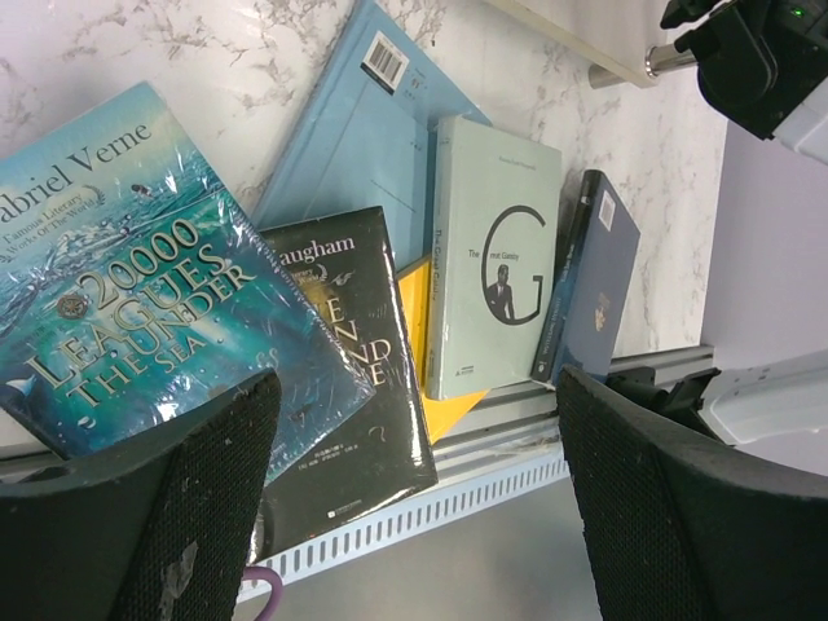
Getting the black book at <564, 281> to the light blue book at <357, 152> means moving it which way on screen, right or left? left
To line the gripper up with the navy book at <611, 242> along the image's horizontal axis, should it move left or right? right
Which is it in the photo: is the black book at <564, 281> up or down from the light blue book at <357, 152>? down
Would a robot that picked up the navy book at <611, 242> and carried it to the light blue book at <357, 152> need to move it farther from the camera or closer to the camera? closer
